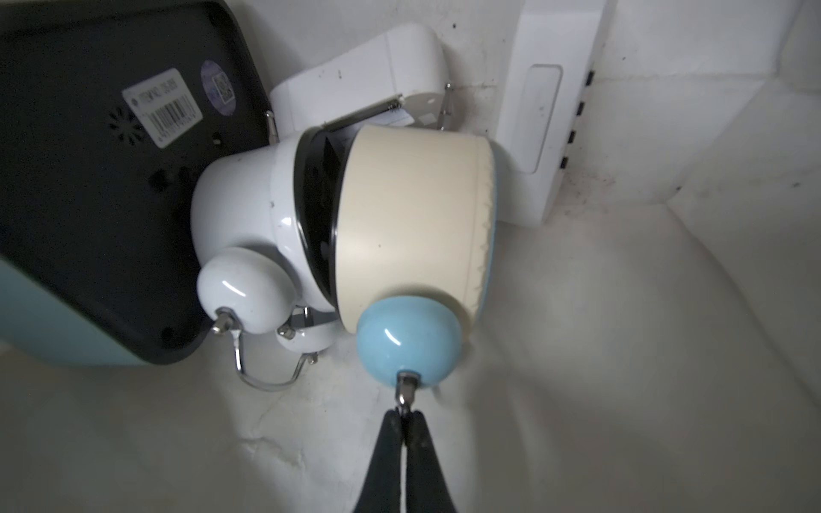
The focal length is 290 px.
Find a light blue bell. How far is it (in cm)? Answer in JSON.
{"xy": [409, 343], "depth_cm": 8.7}
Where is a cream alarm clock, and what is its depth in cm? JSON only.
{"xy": [413, 212], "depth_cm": 9.5}
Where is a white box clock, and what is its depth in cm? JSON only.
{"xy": [538, 134], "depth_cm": 12.4}
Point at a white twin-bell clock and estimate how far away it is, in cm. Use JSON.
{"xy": [240, 212], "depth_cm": 10.9}
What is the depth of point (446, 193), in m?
0.095
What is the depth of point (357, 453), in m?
0.133
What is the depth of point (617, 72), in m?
0.128
